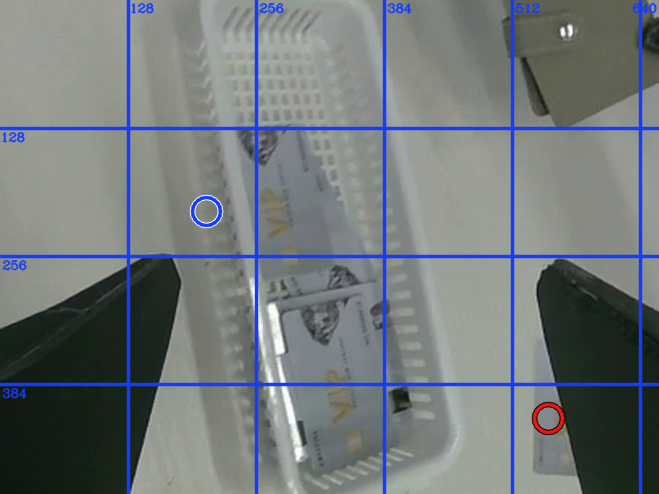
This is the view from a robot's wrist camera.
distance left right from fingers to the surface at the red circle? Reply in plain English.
Best guess: 131mm to the right.
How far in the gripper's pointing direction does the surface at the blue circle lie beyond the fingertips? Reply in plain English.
129mm from the fingertips.
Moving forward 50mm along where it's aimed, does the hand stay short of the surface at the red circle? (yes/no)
yes
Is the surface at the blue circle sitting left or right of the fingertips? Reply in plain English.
I'm going with left.
